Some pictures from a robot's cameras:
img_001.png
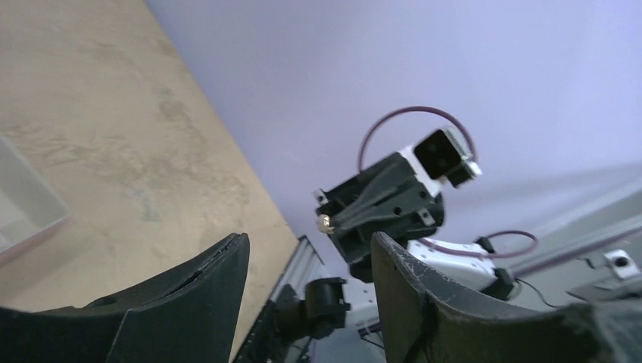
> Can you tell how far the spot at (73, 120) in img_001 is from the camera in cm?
~44.2 cm
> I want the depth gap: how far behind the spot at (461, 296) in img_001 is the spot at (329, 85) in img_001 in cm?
~66.7 cm
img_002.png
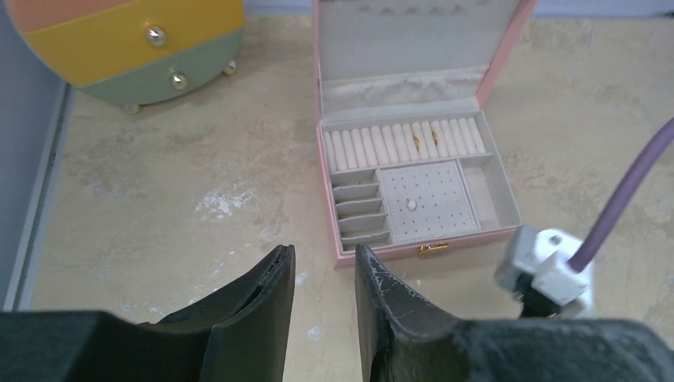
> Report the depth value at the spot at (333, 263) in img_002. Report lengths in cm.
~45.3 cm
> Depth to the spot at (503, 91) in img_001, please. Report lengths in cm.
~69.9 cm
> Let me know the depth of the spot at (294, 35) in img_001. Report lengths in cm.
~72.5 cm
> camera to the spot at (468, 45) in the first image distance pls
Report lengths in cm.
~67.6 cm
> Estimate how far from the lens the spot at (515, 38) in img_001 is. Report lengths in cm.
~66.2 cm
